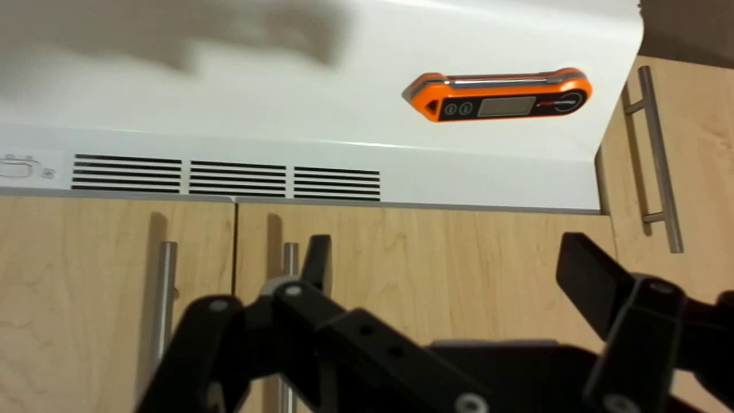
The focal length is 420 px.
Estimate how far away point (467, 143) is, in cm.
42.6
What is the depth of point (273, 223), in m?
0.37
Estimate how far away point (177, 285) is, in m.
0.34
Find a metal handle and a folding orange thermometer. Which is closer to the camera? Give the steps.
Metal handle: pixel (666, 215), depth ≈ 43.5 cm
Folding orange thermometer: pixel (495, 96), depth ≈ 34.8 cm
Comparison: 34.8 < 43.5
Answer: folding orange thermometer
